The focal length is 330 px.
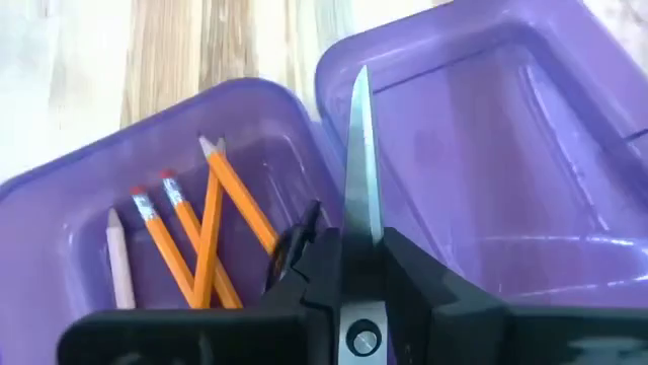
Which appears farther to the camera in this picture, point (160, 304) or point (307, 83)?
point (307, 83)

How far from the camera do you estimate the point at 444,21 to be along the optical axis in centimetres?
17.9

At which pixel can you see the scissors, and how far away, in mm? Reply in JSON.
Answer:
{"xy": [360, 152], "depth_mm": 93}

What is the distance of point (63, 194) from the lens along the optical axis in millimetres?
168

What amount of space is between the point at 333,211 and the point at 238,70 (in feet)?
0.312

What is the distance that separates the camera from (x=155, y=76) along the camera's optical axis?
18.4cm

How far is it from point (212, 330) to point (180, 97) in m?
0.171

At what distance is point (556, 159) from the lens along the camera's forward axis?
0.155 m

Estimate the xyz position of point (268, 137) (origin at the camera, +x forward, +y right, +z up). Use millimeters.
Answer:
(168, -28, 24)

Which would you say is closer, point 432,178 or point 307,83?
point 432,178

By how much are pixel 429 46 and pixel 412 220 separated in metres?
0.094

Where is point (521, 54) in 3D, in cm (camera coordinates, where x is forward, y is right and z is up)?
(16.8, 10.2, 6.7)

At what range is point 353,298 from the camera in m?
0.088

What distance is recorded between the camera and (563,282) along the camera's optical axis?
0.142 m

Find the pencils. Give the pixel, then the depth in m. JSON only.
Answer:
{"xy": [192, 238], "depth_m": 0.150}

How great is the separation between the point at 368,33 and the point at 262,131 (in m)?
0.079

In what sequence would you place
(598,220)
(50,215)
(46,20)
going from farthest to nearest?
(46,20) → (50,215) → (598,220)

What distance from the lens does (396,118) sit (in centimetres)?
16.4

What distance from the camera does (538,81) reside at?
164 millimetres
